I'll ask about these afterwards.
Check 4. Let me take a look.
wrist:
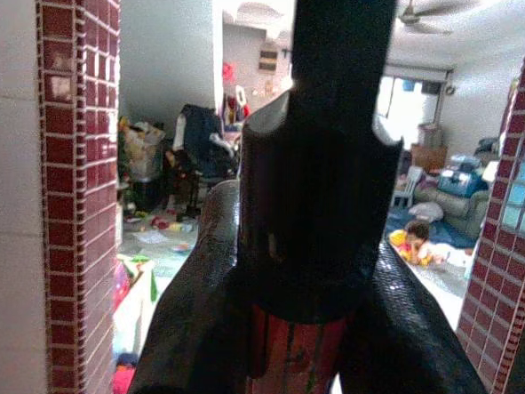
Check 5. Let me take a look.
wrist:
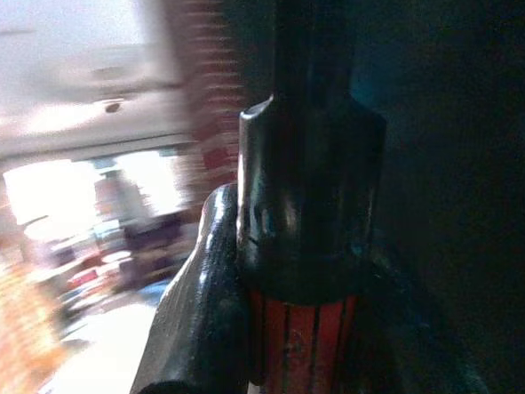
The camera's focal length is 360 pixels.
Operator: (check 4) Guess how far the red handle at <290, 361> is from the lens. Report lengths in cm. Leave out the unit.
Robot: 6.6
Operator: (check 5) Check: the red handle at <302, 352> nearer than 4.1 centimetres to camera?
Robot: No.
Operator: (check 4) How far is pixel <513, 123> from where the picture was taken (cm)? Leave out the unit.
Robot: 77.5
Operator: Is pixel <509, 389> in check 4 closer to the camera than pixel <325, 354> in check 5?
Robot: No.
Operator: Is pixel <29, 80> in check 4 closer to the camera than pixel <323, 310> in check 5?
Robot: No.
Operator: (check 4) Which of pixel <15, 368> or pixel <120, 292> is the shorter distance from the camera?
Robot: pixel <15, 368>
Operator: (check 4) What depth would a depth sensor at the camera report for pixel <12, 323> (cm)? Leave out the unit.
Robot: 66.8
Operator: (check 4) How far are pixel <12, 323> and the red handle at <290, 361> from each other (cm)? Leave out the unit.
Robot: 79.2
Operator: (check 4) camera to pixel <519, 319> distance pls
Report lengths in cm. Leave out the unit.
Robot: 73.1
